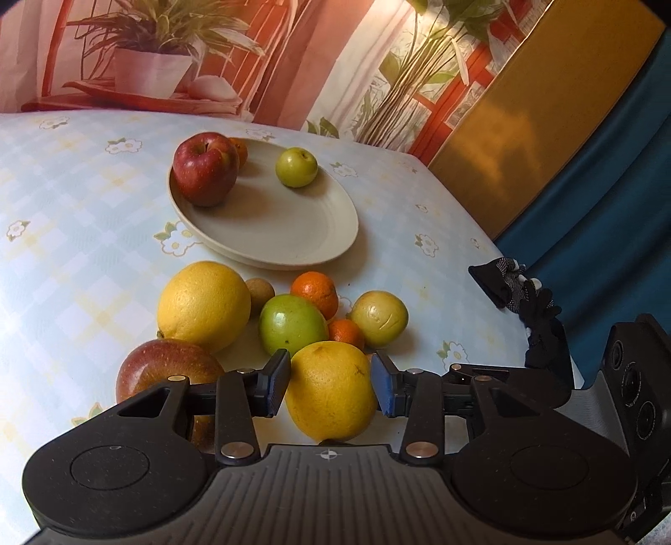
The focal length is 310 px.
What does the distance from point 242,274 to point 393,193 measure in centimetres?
30.9

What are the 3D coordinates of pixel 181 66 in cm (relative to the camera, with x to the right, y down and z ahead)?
(-24.4, -35.8, 38.4)

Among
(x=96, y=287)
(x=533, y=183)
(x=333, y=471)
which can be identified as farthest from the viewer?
(x=533, y=183)

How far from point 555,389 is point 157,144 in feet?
1.472

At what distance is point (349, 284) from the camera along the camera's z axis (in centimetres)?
30.1

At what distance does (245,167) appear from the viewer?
335mm

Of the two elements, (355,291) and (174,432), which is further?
(355,291)

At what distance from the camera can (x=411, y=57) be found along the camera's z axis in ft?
1.680

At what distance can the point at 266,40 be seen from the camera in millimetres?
406

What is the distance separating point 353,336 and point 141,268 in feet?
0.556

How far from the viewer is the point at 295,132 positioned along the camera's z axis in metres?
0.474

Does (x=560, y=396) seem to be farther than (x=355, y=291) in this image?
No

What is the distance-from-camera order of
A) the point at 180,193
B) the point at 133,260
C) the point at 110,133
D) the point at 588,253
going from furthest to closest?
the point at 588,253 → the point at 110,133 → the point at 180,193 → the point at 133,260

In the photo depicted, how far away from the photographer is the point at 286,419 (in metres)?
0.194

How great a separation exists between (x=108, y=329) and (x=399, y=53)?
2.184 ft

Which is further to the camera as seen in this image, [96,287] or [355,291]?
[355,291]

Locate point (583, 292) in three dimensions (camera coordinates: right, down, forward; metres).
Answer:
(0.611, 0.023, 0.571)

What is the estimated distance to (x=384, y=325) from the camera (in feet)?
0.776

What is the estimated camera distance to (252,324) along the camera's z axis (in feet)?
0.743

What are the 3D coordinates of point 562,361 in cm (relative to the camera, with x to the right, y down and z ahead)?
(36.6, 12.3, 38.3)

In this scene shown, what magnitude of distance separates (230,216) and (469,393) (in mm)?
255

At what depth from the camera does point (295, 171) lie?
1.078ft

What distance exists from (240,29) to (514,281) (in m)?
0.609
